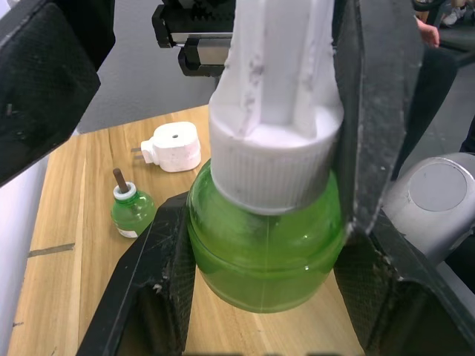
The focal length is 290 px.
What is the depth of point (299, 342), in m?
0.211
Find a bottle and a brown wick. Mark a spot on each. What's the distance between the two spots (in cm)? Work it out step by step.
Bottle: at (132, 213), depth ≈ 28.9 cm
Brown wick: at (122, 185), depth ≈ 27.9 cm
Offset in the image plane ≈ 2.8 cm
Depth offset = 28.9 − 27.9 = 1.0 cm
Distance = √(offset in the image plane² + depth offset²) = √(2.8² + 1.0²) = 3.0 cm
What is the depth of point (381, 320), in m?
0.060
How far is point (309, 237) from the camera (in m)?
0.061
